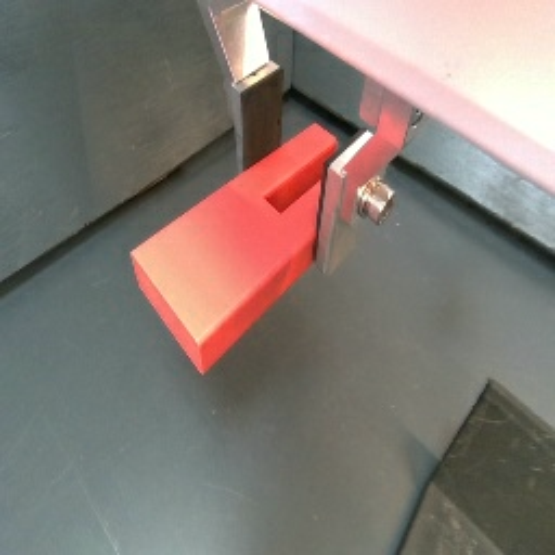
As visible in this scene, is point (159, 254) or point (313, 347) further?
point (313, 347)

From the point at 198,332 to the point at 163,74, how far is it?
177 millimetres

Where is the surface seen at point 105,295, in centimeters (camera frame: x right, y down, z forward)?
(-9.4, 0.7, 19.0)

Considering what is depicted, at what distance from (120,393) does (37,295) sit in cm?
7.1

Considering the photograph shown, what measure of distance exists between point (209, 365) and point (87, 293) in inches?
4.38

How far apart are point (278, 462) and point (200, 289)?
7.3cm

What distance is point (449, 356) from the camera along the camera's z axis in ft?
0.599

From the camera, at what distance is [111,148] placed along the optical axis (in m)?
0.212

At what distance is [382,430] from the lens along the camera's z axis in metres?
0.161

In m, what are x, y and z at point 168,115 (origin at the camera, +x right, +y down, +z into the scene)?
(-0.071, -0.085, 0.233)

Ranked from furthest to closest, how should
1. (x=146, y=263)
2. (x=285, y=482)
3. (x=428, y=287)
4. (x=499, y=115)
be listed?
(x=428, y=287) > (x=285, y=482) > (x=146, y=263) > (x=499, y=115)

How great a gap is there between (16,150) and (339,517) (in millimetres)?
215

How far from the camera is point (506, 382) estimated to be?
0.176 metres

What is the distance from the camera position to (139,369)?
0.170 metres

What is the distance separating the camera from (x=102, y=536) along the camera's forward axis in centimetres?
13.4

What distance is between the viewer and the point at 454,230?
0.761 feet

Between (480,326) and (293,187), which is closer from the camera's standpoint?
(293,187)

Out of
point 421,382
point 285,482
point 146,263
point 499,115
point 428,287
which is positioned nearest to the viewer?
point 499,115

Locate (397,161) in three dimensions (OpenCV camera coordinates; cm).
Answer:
(9.9, -6.9, 26.4)

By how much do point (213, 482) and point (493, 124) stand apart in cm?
13.8

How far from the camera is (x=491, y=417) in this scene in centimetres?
13.3

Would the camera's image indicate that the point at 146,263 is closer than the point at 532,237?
Yes

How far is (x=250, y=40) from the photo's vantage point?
13.2 cm
